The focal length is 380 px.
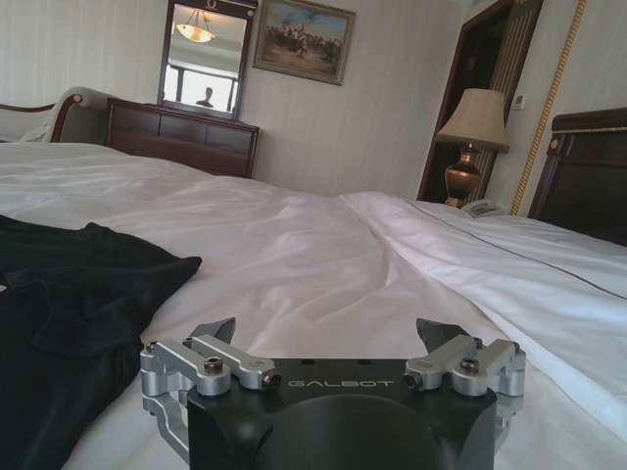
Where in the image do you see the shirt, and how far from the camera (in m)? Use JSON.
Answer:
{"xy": [59, 284], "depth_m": 0.342}

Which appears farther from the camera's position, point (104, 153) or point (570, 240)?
point (104, 153)

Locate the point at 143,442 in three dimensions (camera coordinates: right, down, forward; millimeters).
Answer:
(-104, 129, 239)

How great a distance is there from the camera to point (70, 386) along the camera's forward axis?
0.864ft

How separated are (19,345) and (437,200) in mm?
3616

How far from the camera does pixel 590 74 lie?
1784 mm

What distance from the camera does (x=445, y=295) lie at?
0.604 metres

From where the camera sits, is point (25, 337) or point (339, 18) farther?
point (339, 18)

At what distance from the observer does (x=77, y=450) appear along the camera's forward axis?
227 millimetres

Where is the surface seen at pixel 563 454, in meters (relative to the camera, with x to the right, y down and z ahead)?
(0.196, 0.167, 0.293)

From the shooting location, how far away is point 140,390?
27.8 centimetres

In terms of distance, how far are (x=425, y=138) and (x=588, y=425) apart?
3542 millimetres

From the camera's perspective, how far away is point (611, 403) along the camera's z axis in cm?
32.5

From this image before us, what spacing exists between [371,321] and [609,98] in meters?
1.881

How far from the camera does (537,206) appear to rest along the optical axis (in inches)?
73.91

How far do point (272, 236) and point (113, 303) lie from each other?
0.403m

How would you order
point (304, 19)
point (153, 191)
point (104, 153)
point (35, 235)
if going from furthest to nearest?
point (304, 19) → point (104, 153) → point (153, 191) → point (35, 235)

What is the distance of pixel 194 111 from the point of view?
3373mm
